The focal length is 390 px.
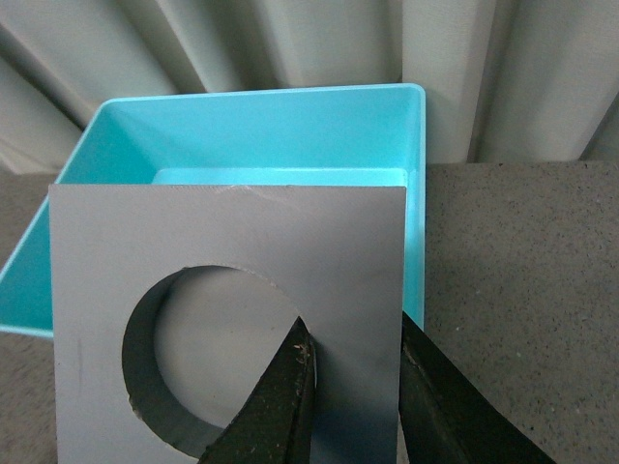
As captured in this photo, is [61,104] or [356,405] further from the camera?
[61,104]

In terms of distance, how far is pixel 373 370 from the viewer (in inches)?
3.28

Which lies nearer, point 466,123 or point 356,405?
point 356,405

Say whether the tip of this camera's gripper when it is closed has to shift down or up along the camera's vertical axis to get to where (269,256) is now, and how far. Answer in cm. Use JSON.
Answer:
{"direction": "up", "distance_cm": 1.8}

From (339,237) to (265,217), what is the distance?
17mm

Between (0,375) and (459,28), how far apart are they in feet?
1.645

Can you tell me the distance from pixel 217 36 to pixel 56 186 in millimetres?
290

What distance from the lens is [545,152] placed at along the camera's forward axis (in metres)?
0.378

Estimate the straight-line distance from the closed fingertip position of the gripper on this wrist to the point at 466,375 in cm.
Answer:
23.6

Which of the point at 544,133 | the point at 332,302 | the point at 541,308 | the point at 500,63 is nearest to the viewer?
the point at 332,302

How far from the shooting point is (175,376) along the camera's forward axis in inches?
4.09

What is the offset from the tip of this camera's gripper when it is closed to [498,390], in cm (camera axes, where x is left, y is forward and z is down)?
(-13.1, 18.1, 9.1)

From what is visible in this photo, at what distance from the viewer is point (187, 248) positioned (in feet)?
0.290

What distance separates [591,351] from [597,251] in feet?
0.288

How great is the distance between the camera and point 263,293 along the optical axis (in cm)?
9.7

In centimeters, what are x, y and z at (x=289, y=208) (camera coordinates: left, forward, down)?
(0.4, 8.4, -0.6)

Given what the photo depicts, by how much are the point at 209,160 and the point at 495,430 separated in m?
0.419

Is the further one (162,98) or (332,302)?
(162,98)

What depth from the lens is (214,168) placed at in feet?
1.466

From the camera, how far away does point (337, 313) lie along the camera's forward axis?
83 mm

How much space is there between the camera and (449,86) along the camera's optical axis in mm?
316

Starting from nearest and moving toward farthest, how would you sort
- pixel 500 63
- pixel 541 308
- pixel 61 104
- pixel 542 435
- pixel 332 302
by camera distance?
pixel 332 302 → pixel 542 435 → pixel 541 308 → pixel 500 63 → pixel 61 104

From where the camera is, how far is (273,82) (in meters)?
0.382

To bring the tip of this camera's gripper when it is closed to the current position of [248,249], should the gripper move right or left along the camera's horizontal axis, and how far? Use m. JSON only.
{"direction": "left", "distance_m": 0.022}

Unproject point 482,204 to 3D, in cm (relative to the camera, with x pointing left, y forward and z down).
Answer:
(-16.3, 36.4, -3.1)

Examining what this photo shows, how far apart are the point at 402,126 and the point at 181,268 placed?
1.007ft

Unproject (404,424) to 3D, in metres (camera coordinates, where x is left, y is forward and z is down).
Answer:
(-0.021, 0.084, 0.041)
